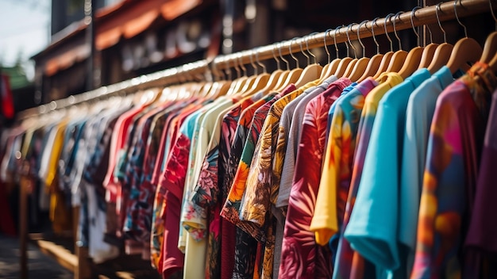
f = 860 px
The overall length of the hanger hook seen at (x=413, y=24) works out to 0.09 m.
Looking at the turquoise shirt seen at (x=416, y=156) and the hanger hook seen at (x=413, y=24), the camera sits closer to the turquoise shirt.
The estimated depth of the floral shirt seen at (x=338, y=163) from the camera is 1.84 m.
